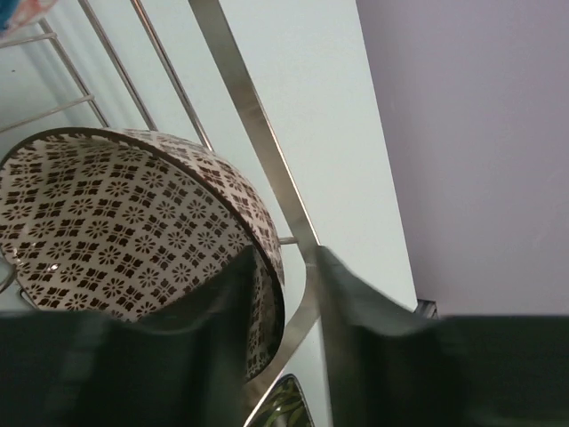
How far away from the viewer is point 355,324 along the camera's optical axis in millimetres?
73

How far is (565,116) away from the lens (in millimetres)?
398

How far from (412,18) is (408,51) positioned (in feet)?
0.13

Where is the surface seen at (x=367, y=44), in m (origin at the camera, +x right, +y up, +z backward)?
(0.117, 0.232, -0.482)

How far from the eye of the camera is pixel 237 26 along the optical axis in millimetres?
285

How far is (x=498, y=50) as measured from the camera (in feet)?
1.33

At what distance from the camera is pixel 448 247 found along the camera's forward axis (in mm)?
548

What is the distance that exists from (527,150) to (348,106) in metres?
0.24

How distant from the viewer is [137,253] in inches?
6.26

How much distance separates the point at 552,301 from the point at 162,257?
56.2cm

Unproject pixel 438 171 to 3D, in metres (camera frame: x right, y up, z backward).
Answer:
(0.227, 0.059, -0.504)

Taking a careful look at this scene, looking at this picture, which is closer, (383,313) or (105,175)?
(383,313)

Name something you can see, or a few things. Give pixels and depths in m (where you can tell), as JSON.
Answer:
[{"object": "pinkish-beige patterned bowl", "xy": [116, 213], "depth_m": 0.153}, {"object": "blue-patterned bowl", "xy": [12, 9]}]

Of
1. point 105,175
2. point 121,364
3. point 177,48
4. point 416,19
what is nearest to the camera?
point 121,364

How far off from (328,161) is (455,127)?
0.21 meters

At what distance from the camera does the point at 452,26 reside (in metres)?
0.42

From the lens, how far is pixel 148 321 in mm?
75

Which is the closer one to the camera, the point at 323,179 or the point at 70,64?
the point at 70,64
